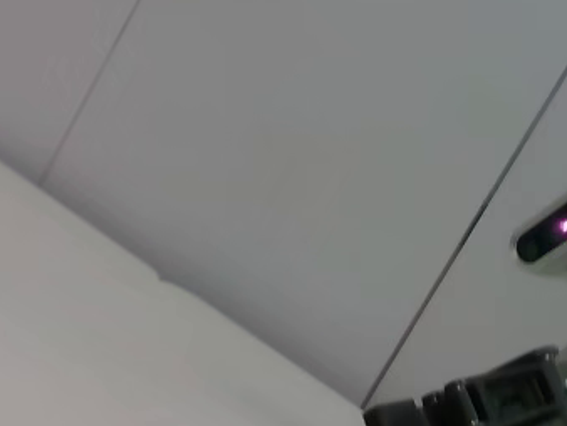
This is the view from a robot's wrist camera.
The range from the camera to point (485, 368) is 86.2 cm.
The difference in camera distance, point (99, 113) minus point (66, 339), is 36.6 cm.
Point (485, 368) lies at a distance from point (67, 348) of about 38.5 cm.
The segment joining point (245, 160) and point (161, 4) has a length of 17.3 cm.
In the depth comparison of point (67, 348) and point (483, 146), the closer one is point (67, 348).
